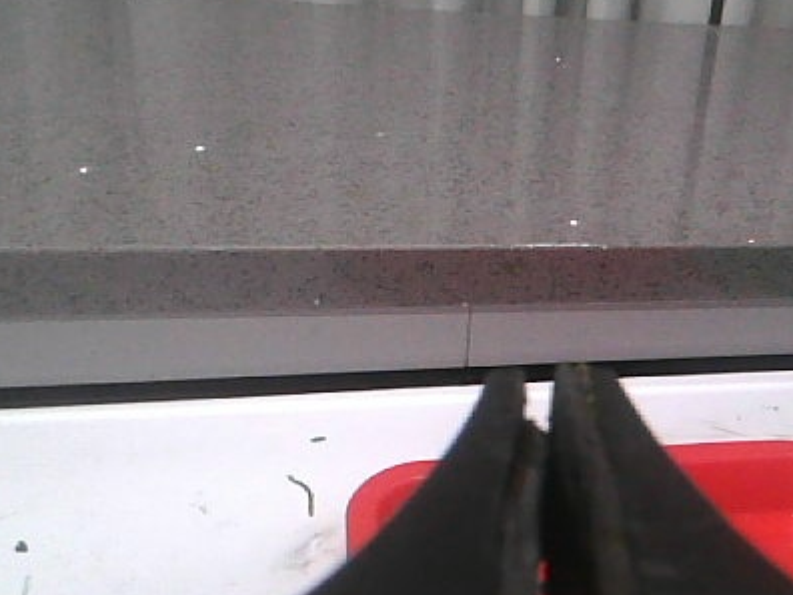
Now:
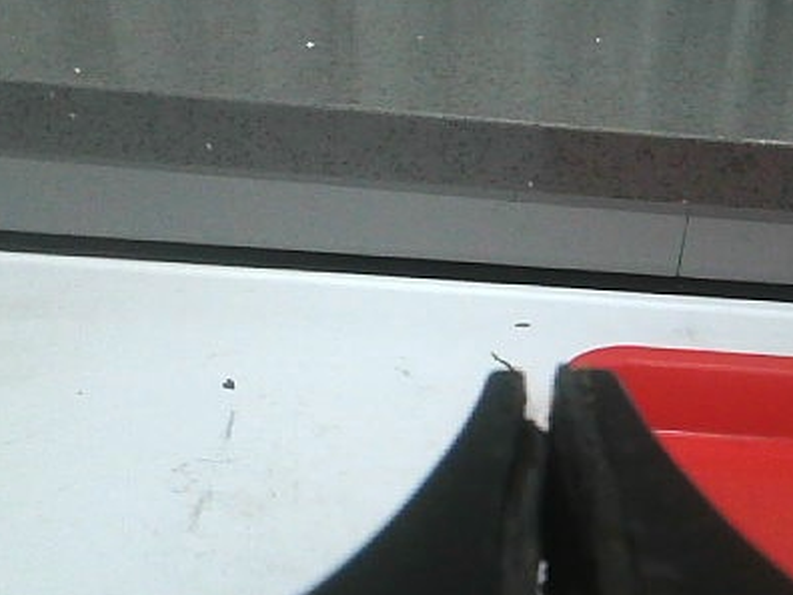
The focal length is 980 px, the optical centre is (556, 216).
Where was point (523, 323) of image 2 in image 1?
[319, 437]
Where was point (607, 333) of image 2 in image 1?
[400, 439]
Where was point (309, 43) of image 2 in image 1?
[83, 168]
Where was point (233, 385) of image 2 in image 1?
[25, 548]
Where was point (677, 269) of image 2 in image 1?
[464, 360]
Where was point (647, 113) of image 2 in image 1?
[425, 222]
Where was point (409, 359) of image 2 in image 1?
[206, 493]
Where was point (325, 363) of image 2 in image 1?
[120, 510]
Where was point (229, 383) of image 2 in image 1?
[21, 546]
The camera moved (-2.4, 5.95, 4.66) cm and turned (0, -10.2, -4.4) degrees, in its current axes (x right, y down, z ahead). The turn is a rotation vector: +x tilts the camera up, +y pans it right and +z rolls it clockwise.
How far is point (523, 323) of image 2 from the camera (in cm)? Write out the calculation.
Match in image 1: (319, 437)
Lens distortion: small
With the camera's turn undone = (319, 437) rotated by (0, 10.2, 4.4) degrees = (482, 419)
Parallax in y = 419 - 323 = 96 px
Pixels from centre = 419 - 216 = 203 px
Depth = (focal length × move down - pixels from centre × move ahead) / parallax = (980 × 5.95 - 203 × 4.66) / 96 = (5831 - 945.98) / 96 = 4885.02 / 96 = 50.9 cm
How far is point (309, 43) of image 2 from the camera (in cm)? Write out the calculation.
Match in image 1: (83, 168)
Lens distortion: small
With the camera's turn undone = (83, 168) rotated by (0, 10.2, 4.4) degrees = (287, 144)
Parallax in y = 144 - 43 = 101 px
Pixels from centre = 144 - 216 = -72 px
Depth = (focal length × move down - pixels from centre × move ahead) / parallax = (980 × 5.95 - (-72) × 4.66) / 101 = (5831 - (-335.52)) / 101 = 6166.52 / 101 = 61.1 cm
